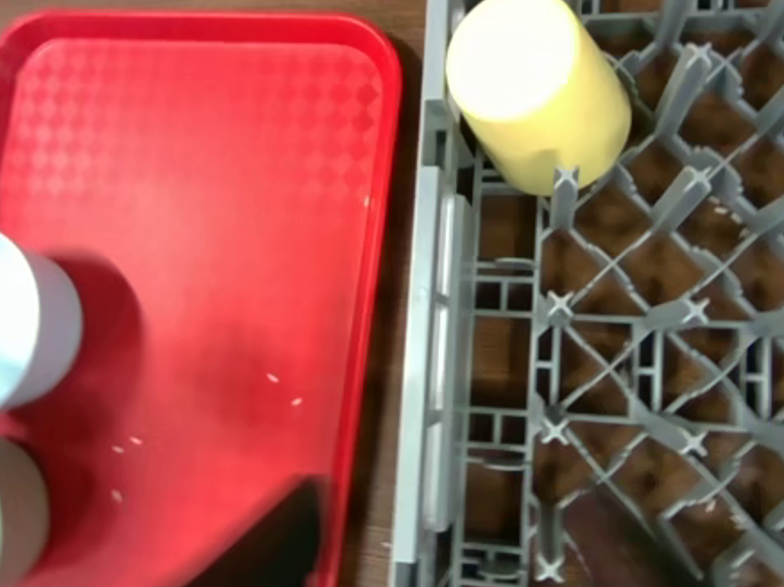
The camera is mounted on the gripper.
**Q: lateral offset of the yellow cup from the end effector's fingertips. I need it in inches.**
1.3 inches right

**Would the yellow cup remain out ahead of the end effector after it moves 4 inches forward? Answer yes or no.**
yes

